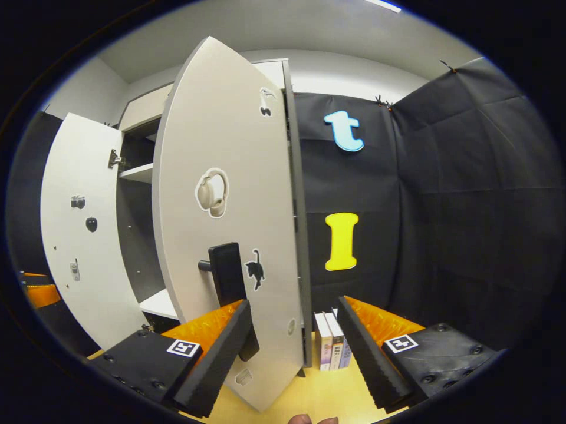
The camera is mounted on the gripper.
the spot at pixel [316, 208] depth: 0.89 metres
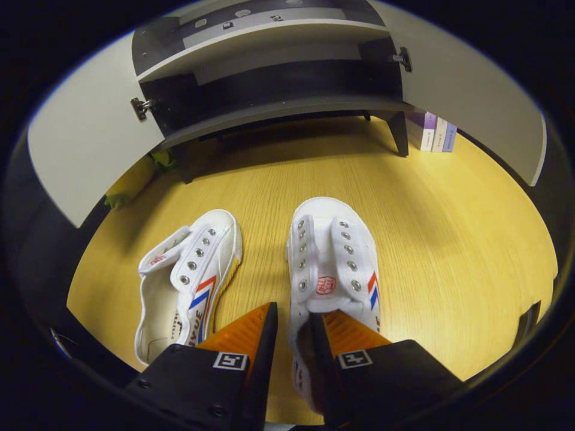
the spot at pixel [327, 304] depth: 0.13 metres
